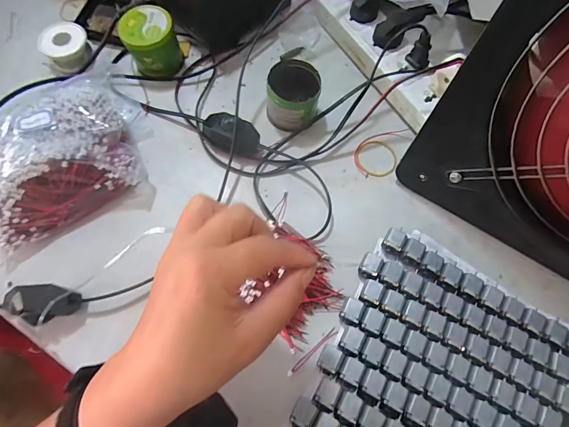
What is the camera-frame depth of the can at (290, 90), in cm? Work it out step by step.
Opposite edges: (292, 58), (292, 131)
Real size across the view ~ 7.8 cm
Apparent size = 131 - 58 = 73 px
Focal length ~ 360 px
Distance from the camera = focal length * real size / apparent size = 360 * 7.8 / 73 = 38.5 cm
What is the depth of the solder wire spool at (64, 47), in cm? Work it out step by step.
Opposite edges: (47, 27), (81, 67)
Real size across the view ~ 6.2 cm
Apparent size = sqrt((81 - 47)**2 + (67 - 27)**2) = 52 px
Distance from the camera = focal length * real size / apparent size = 360 * 6.2 / 52 = 42.9 cm
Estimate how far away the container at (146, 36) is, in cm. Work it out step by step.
Opposite edges: (134, 6), (173, 75)
Real size across the view ~ 9.1 cm
Apparent size = sqrt((173 - 134)**2 + (75 - 6)**2) = 79 px
Distance from the camera = focal length * real size / apparent size = 360 * 9.1 / 79 = 41.5 cm
